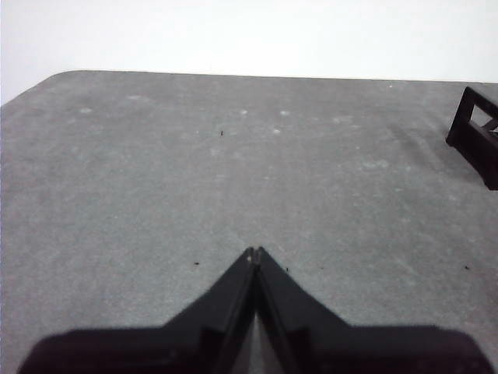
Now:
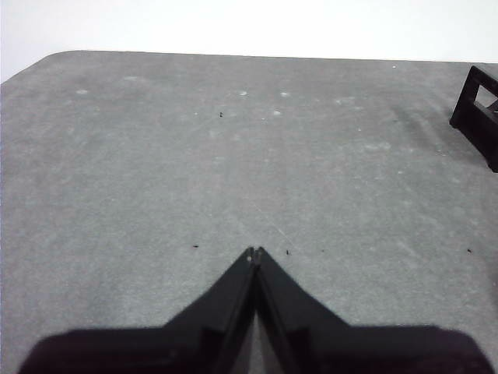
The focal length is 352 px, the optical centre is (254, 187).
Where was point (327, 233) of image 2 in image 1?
[327, 250]
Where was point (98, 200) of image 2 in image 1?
[101, 217]
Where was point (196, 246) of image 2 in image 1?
[197, 263]
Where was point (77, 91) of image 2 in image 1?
[81, 110]
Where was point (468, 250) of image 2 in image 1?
[466, 267]
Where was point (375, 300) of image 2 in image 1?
[374, 317]
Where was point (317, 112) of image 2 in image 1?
[316, 131]
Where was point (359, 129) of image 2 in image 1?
[358, 147]
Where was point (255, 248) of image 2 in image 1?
on the gripper
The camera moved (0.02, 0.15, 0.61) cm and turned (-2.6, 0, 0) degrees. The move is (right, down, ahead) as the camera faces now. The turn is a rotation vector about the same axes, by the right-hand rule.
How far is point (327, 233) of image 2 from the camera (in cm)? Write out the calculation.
Match in image 1: (327, 250)
Lens distortion: small
Without the rotation = (327, 250) rotated by (2.6, 0, 0) degrees = (326, 234)
Shift in x = 326 - 327 = -1 px, too small to triangulate
Depth by eye ~ 30.0 cm
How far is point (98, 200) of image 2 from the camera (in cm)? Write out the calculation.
Match in image 1: (101, 217)
Lens distortion: small
Without the rotation = (101, 217) rotated by (2.6, 0, 0) degrees = (101, 201)
Shift in x = 101 - 98 = 3 px, too small to triangulate
Depth by eye ~ 32.5 cm
